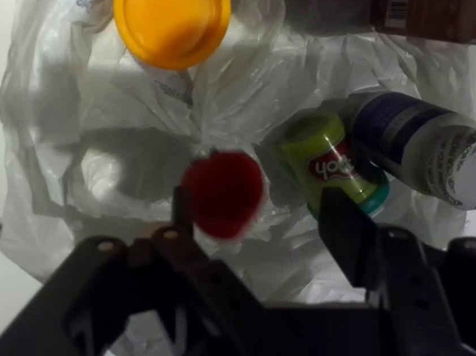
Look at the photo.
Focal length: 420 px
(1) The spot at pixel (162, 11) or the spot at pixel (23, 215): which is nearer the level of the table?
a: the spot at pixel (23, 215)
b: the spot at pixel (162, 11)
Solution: b
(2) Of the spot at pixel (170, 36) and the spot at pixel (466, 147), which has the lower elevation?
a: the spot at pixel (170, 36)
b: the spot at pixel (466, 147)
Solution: a
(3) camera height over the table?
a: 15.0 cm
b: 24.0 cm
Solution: b
